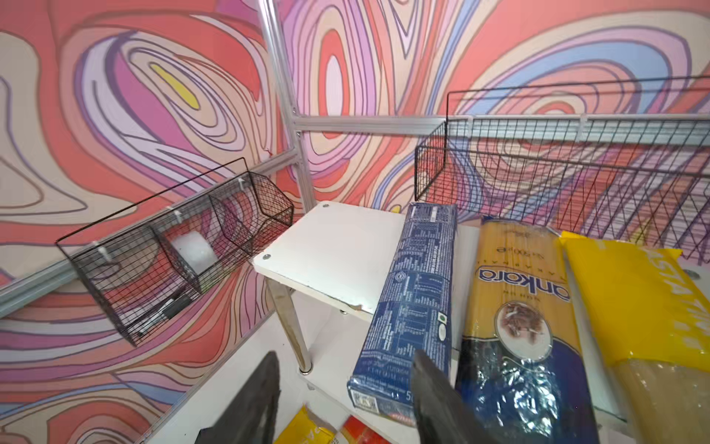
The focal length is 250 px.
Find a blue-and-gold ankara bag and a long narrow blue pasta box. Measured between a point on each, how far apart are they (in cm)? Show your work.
Blue-and-gold ankara bag: at (515, 326), depth ~ 21.1 cm
Long narrow blue pasta box: at (415, 300), depth ~ 23.0 cm
Offset in the image plane ~ 8.1 cm
Depth offset = 23.0 - 21.1 = 1.9 cm
Straight-line distance = sqrt(offset in the image plane**2 + depth offset**2) = sqrt(8.1**2 + 1.9**2) = 8.3 cm
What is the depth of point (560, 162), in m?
0.429
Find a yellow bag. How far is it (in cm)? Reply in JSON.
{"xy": [633, 300], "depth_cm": 21.1}
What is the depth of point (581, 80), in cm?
37.1
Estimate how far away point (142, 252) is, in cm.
48.8
